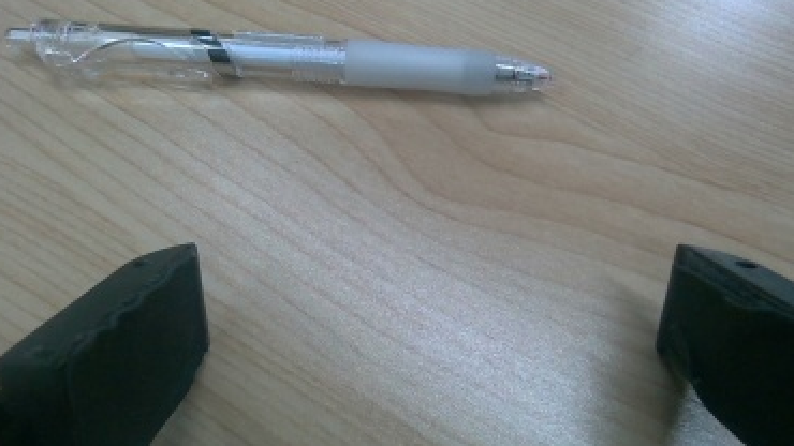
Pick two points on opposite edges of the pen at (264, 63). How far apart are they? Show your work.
True size ~ 15.4 cm
Edge pixels: (8, 48), (548, 81)
Size in the image = sqrt((548 - 8)**2 + (81 - 48)**2) = 541 px
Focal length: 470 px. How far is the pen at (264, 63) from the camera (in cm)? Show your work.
Distance from the camera = focal length * true size / size in the image = 470 * 15.4 / 541 = 13.4 cm
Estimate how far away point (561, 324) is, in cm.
10.0
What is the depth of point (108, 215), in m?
0.111
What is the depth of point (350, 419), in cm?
9.1
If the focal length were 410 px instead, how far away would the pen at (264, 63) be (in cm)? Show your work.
Distance from the camera = focal length * true size / size in the image = 410 * 15.4 / 541 = 11.7 cm
